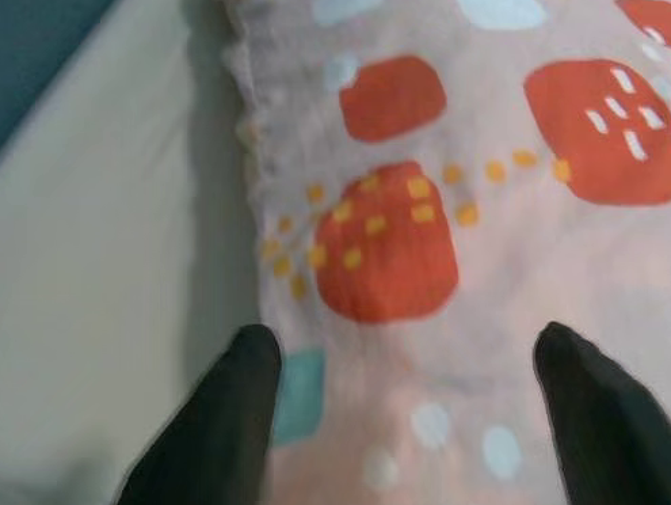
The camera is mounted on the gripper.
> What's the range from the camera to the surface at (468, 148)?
Approx. 21.7 centimetres.
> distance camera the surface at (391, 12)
Approx. 28.5 centimetres.
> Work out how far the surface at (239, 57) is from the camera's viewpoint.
Approx. 34.7 centimetres.
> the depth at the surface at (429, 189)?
Approx. 21.0 centimetres.
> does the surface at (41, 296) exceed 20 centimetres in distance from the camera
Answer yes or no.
Yes.
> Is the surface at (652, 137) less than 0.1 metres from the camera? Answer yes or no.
No.
